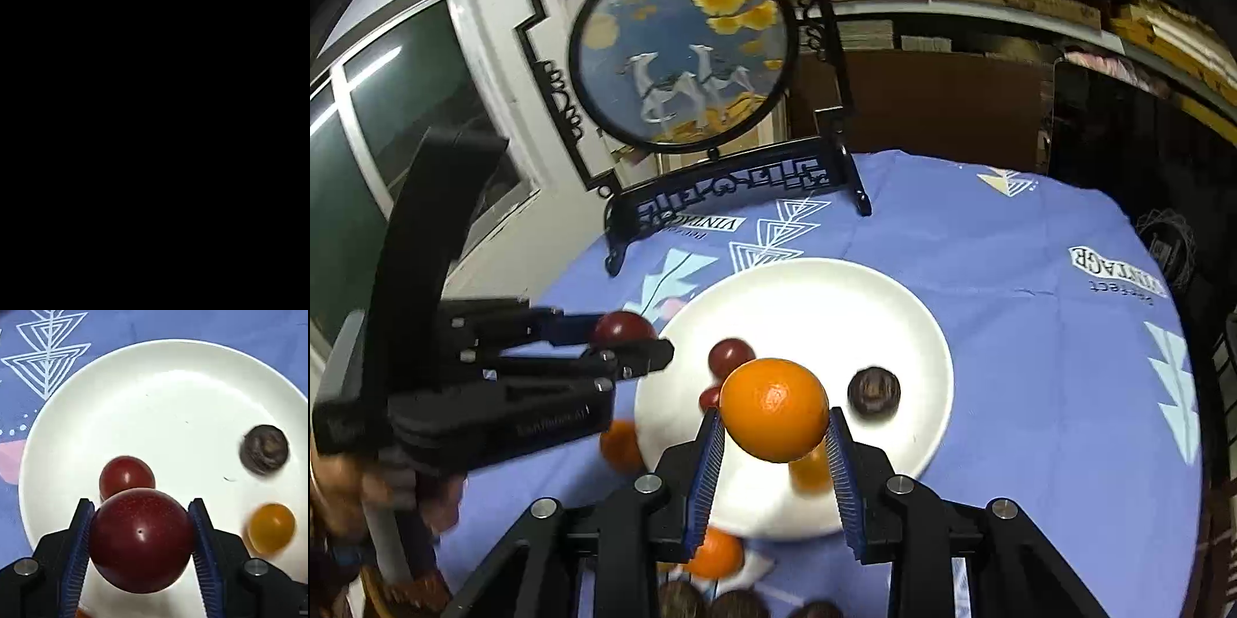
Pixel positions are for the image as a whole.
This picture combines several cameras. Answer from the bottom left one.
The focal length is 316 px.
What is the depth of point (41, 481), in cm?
23.4
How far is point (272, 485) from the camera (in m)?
0.245
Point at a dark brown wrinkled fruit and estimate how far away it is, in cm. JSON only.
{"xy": [265, 447], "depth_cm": 24.0}
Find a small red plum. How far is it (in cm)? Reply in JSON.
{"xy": [125, 475], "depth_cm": 21.4}
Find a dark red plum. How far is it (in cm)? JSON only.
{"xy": [141, 539], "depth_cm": 9.4}
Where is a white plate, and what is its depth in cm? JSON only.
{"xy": [174, 390], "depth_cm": 29.3}
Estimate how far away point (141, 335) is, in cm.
34.8
